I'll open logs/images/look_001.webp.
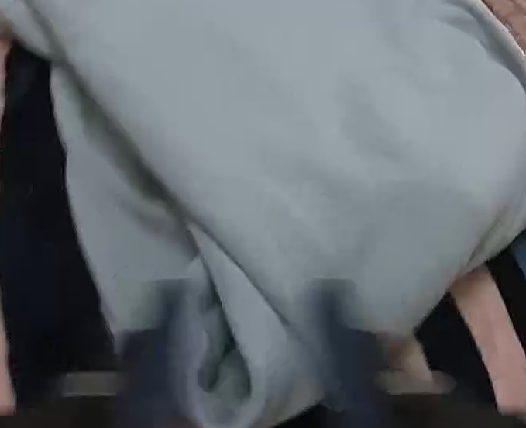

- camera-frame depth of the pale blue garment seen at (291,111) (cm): 15.3
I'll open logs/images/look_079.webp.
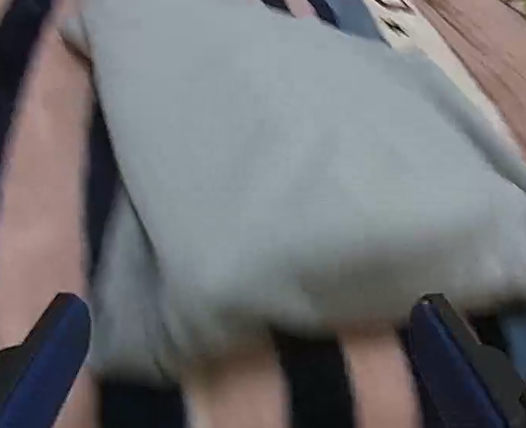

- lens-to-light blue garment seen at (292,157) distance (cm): 19.5
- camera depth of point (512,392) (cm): 7.6
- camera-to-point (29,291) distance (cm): 15.4
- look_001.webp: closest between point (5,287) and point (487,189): point (5,287)
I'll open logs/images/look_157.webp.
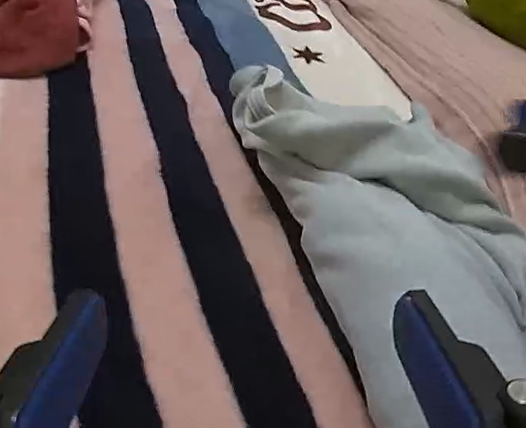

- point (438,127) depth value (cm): 43.9
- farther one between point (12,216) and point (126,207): point (126,207)
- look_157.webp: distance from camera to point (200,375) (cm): 19.3
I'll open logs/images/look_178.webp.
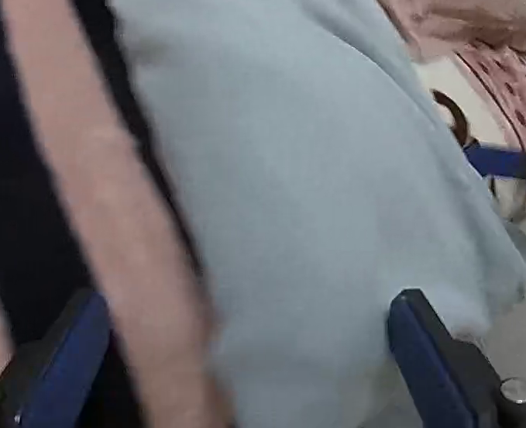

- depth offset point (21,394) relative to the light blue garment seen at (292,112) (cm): -8.1
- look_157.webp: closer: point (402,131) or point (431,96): point (402,131)
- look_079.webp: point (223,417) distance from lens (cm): 16.0
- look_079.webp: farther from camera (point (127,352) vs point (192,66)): point (192,66)
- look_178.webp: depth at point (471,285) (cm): 17.5
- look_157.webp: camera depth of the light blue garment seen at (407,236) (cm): 23.1
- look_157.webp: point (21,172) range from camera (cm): 23.2
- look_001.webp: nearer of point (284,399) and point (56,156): point (284,399)
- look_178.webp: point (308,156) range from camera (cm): 15.5
